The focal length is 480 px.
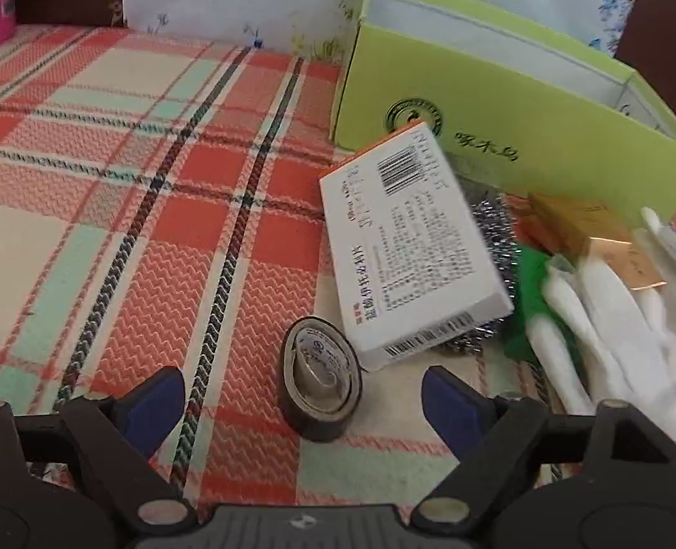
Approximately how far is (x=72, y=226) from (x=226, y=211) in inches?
3.13

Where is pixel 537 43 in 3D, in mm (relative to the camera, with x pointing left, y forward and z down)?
(-183, 364, -204)

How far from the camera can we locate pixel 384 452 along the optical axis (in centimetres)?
17.3

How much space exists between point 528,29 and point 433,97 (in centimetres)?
18.3

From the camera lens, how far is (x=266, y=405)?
0.176 meters

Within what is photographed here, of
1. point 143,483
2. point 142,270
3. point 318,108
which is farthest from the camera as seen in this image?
point 318,108

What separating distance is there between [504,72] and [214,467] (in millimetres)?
248

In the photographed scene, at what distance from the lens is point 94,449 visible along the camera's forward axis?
0.072 m

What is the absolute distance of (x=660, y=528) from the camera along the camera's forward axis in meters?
0.049

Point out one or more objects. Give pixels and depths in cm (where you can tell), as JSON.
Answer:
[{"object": "steel scourer", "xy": [492, 224]}, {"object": "black tape roll", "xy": [322, 378], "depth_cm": 17.1}, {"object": "white medicine box", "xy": [415, 247], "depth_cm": 19.6}]

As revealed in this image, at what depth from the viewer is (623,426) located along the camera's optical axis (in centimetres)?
8.0

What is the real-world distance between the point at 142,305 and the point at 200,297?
0.026 meters

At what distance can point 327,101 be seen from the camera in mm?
339

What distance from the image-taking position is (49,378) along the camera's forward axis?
0.155 m

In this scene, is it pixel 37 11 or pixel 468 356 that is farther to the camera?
pixel 37 11

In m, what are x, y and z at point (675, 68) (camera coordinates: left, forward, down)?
(-0.369, 0.383, -0.214)

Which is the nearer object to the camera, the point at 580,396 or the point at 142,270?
the point at 580,396

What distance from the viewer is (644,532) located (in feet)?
0.162
